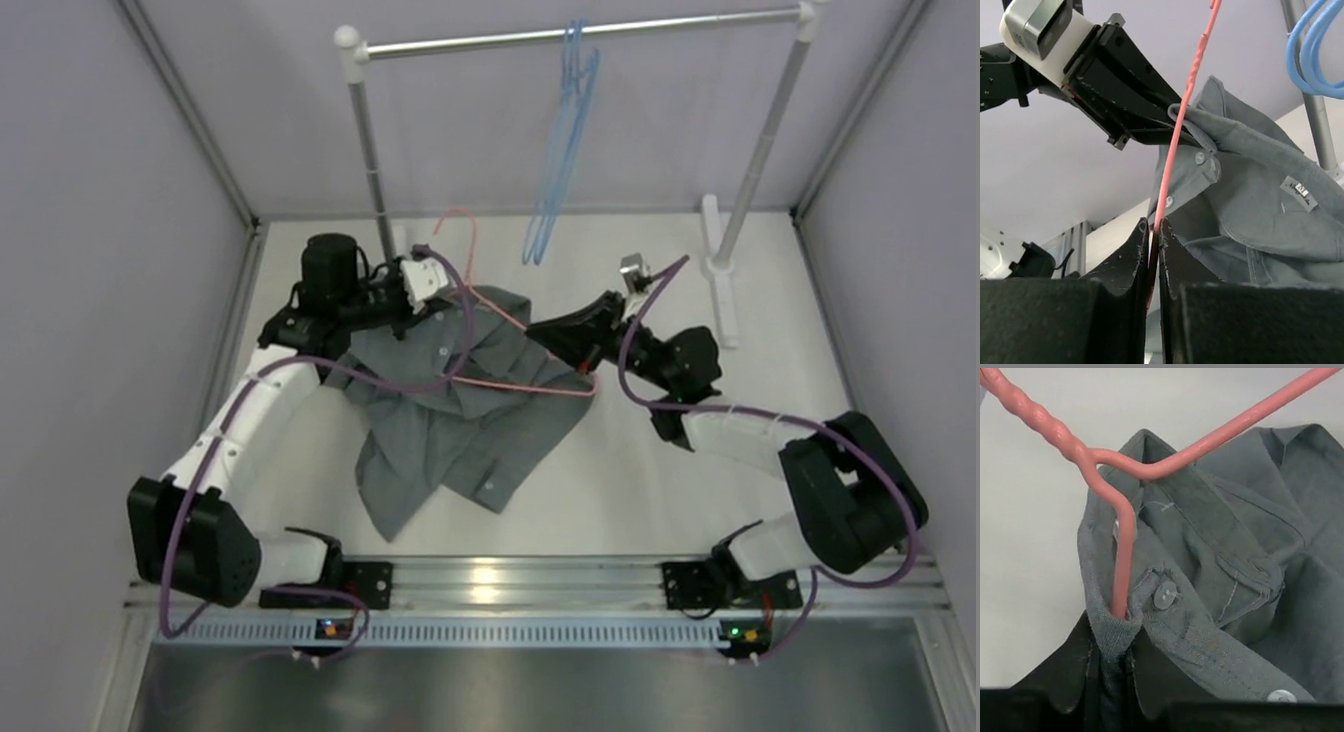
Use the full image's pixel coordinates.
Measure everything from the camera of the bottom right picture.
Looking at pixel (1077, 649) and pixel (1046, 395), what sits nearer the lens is pixel (1077, 649).
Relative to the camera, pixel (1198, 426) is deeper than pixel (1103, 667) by 35.4 centimetres.
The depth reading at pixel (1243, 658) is 17.8 centimetres.
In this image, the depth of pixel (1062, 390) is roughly 51.4 centimetres.
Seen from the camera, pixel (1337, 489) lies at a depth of 38.9 centimetres.
